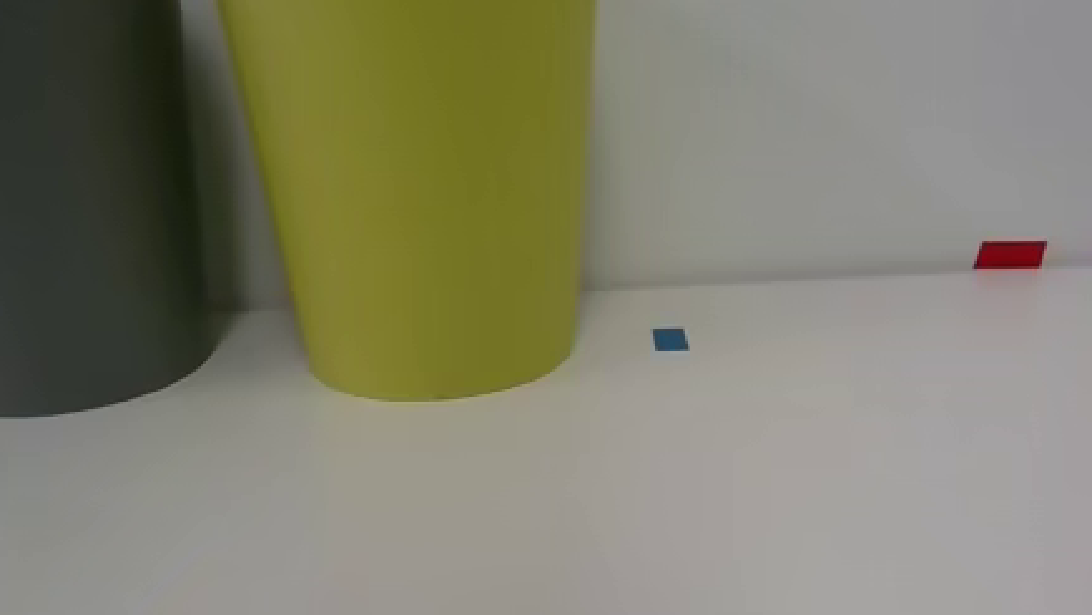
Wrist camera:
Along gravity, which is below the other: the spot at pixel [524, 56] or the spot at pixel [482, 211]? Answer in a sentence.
It's the spot at pixel [482, 211].
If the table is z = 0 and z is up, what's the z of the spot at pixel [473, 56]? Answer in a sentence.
Its height is 0.170 meters.
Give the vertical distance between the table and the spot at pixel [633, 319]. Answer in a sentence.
Its height is 0.000 meters.
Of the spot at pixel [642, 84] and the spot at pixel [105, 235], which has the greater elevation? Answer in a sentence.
It's the spot at pixel [642, 84].
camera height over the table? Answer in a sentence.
It's 0.208 meters up.
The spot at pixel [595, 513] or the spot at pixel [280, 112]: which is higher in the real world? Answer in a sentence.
The spot at pixel [280, 112] is higher.
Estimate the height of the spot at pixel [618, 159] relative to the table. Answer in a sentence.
It's 0.088 meters up.
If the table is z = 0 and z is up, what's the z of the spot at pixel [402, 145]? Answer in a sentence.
Its height is 0.134 meters.
